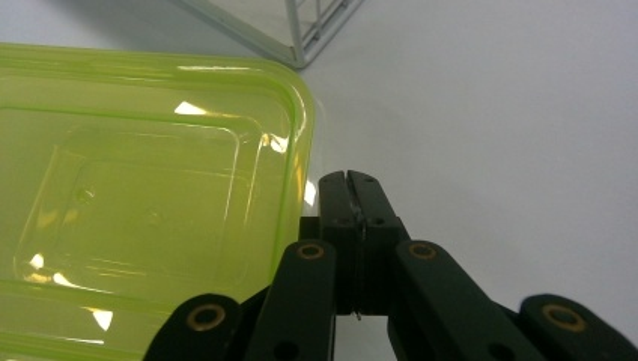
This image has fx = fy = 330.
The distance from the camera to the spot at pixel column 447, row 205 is 6.0 inches.
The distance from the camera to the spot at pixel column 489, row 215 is 5.9 inches.
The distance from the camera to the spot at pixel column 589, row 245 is 5.7 inches.
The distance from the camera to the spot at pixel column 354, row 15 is 7.1 inches.
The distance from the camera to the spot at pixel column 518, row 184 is 6.0 inches.
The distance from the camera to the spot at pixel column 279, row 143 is 6.5 inches.
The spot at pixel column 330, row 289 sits 2.4 inches from the camera.
